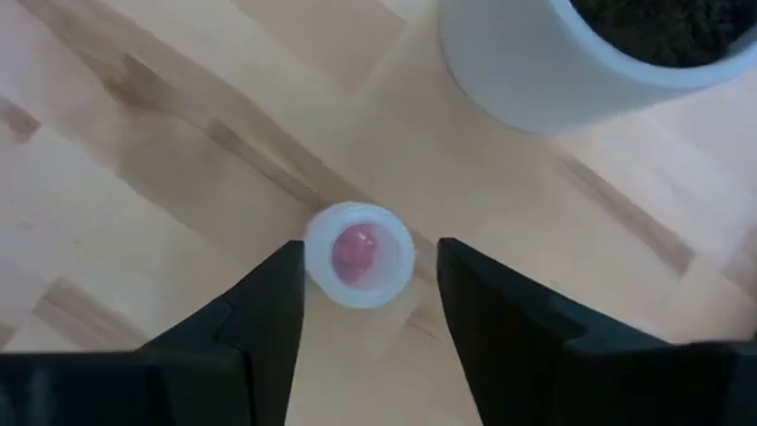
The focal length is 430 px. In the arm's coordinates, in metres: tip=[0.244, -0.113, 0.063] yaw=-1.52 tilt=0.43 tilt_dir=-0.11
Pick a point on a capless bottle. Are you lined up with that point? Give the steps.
Capless bottle: at (359, 255)
Where the gripper would land: (367, 251)
Offset right in the picture ≈ -0.003 m
Offset up in the picture ≈ -0.002 m
Picture right, in the arm's axes = (cos(yaw), sin(yaw)) = (cos(-1.52), sin(-1.52)) = (0.051, -0.999)
Picture up, in the arm's axes = (-sin(yaw), cos(yaw)) = (0.999, 0.051)
Move = offset right · picture right + offset up · picture up = -0.003 · (0.051, -0.999) + (-0.002) · (0.999, 0.051) = (-0.002, 0.003) m
New position = tip + move = (0.244, -0.113) + (-0.002, 0.003) = (0.242, -0.110) m
Length of the move = √((-0.002)² + 0.003²) = 0.004 m
Lined up (within 0.02 m)? 0.004 < 0.02, so yes
